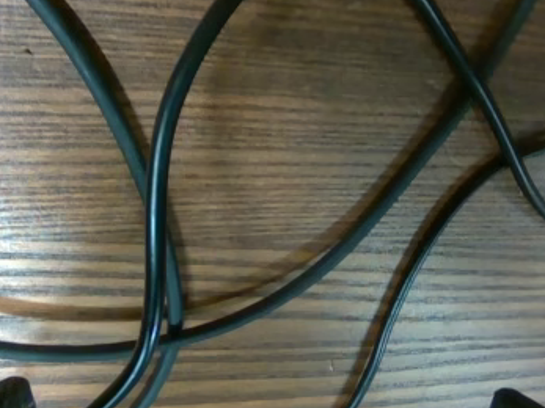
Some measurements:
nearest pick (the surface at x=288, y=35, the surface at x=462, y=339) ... The surface at x=288, y=35
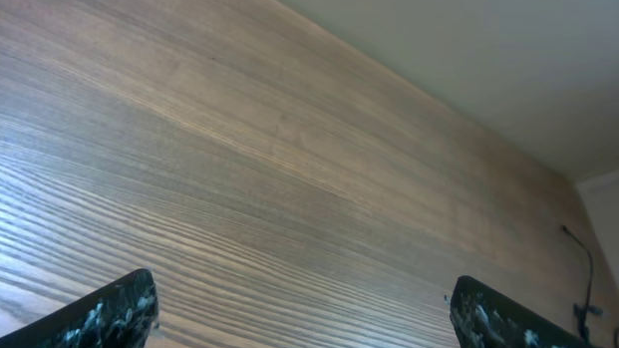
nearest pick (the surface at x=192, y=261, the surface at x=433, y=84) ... The surface at x=192, y=261
